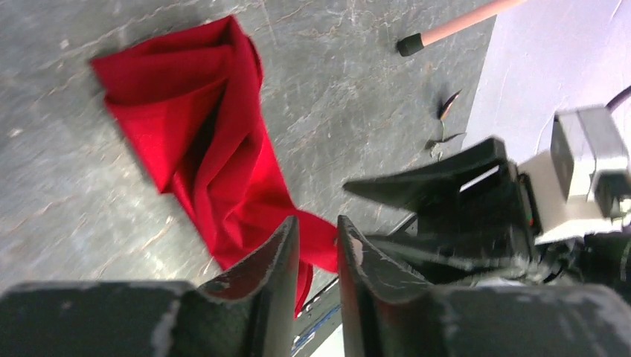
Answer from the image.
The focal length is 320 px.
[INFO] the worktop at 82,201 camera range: 17.4 cm.
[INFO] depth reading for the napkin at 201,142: 18.8 cm.
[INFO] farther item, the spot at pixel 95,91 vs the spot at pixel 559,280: The spot at pixel 559,280.
